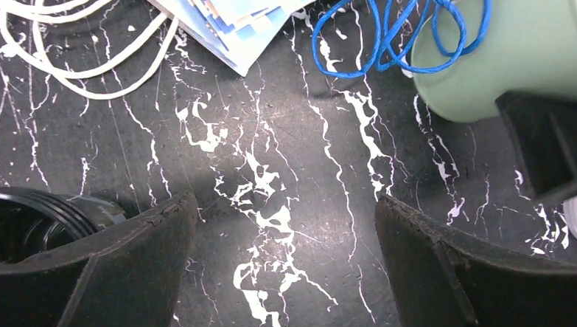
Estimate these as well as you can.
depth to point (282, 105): 26.0 cm
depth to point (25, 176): 22.5 cm
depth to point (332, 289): 26.8 cm
